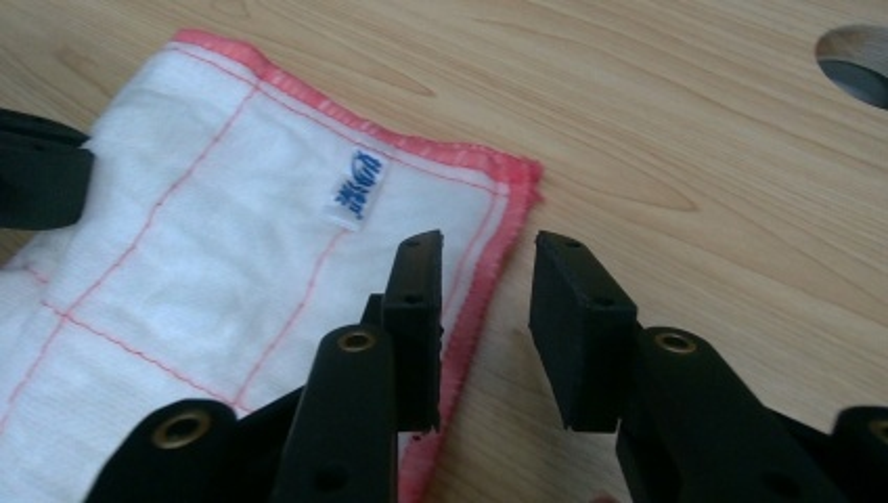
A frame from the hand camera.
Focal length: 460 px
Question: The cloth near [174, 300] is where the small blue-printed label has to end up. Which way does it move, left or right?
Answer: Left.

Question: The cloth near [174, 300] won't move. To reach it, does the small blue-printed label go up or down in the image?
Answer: Down.

